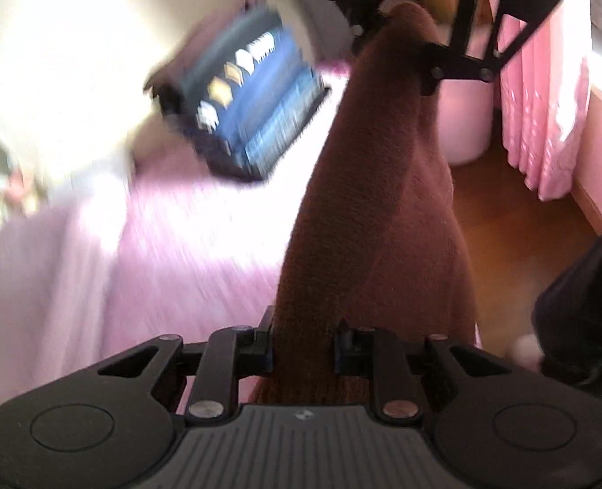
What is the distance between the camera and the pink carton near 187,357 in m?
This image doesn't seem to have a pink carton in it.
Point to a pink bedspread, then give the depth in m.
168,261, 0.829m
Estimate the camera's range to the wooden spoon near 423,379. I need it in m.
I can't tell, because I don't see any wooden spoon.
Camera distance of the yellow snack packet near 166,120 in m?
I don't see the yellow snack packet anywhere in the frame.
